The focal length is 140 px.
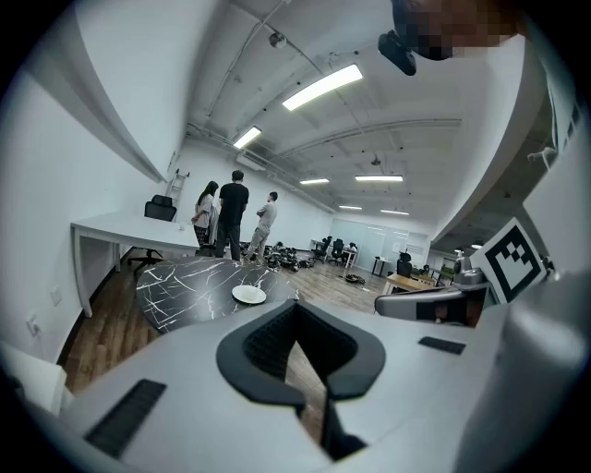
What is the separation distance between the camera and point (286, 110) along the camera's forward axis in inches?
93.75

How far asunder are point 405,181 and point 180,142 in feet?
23.211

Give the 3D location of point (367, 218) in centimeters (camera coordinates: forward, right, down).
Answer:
(636.8, 357.8, -73.7)

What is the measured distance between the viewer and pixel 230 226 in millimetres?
2203

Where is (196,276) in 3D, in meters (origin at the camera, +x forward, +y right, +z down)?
(0.582, -0.478, 0.212)

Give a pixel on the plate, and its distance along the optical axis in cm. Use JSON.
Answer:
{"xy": [248, 294], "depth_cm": 59.3}

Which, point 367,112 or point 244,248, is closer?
point 367,112

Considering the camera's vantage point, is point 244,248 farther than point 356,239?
No

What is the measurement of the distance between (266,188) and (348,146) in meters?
3.298

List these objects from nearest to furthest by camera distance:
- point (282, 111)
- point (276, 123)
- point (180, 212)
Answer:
point (282, 111) < point (276, 123) < point (180, 212)

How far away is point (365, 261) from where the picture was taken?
5997 mm

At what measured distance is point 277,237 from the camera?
5.995m

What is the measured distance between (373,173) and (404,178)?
1.076 metres

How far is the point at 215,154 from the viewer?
3.773 m

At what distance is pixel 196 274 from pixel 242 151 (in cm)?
445.3

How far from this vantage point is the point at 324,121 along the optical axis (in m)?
2.517

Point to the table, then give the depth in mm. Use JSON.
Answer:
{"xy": [180, 283], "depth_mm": 478}

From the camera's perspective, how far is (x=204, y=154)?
353.9 cm

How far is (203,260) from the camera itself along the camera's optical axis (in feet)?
2.613
